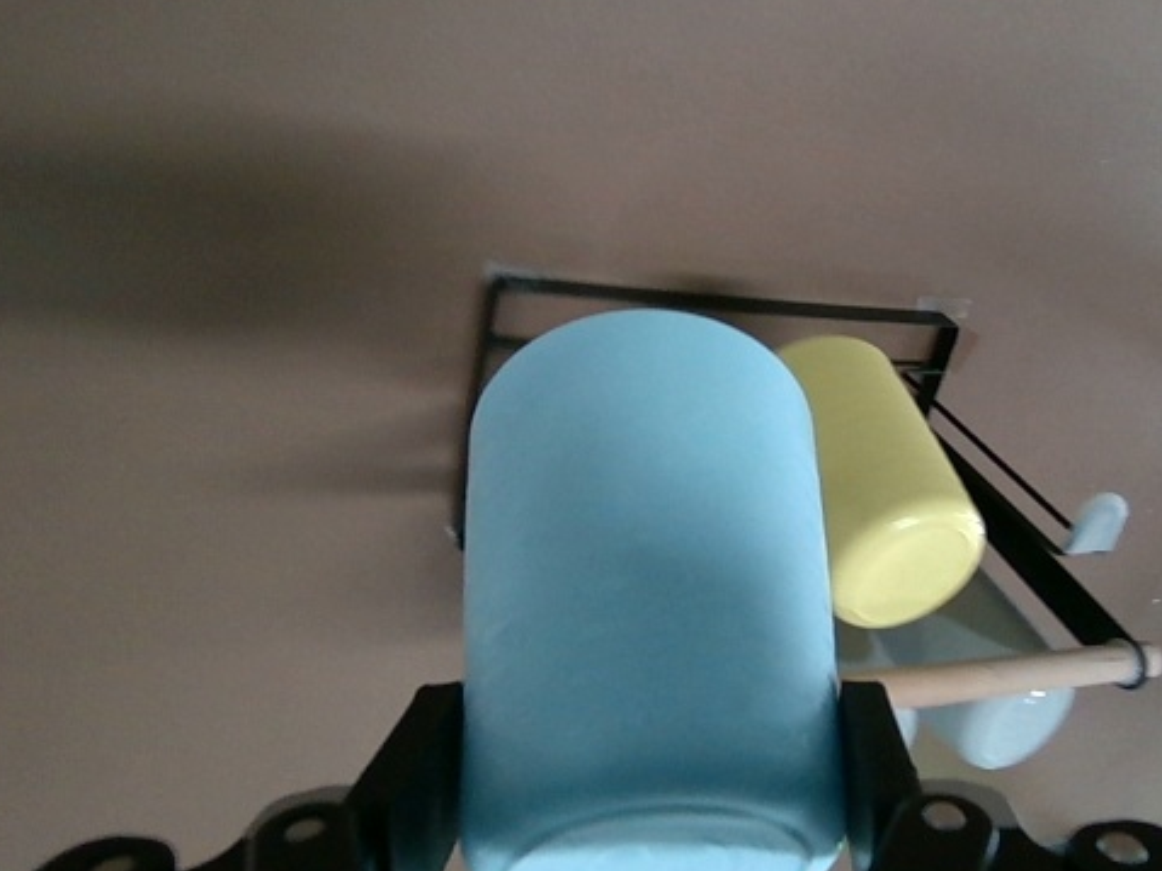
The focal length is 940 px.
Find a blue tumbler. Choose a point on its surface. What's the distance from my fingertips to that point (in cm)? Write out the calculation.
Where the fingertips would meet: at (654, 722), depth ≈ 16.4 cm
Blue tumbler: at (653, 743), depth ≈ 12.1 cm
Ahead = object depth - fingertip depth = 12.1 - 16.4 = -4.3 cm
Right of the fingertips ≈ 0.3 cm
Down from the fingertips ≈ -1.4 cm
Distance = √(ahead² + right² + down²) = √((-4.3)² + 0.3² + (-1.4)²) = 4.5 cm
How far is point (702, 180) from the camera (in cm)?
39.1
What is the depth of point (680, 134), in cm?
37.8
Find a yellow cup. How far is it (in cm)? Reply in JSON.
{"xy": [903, 525], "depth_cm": 28.3}
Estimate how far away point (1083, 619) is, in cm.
35.5
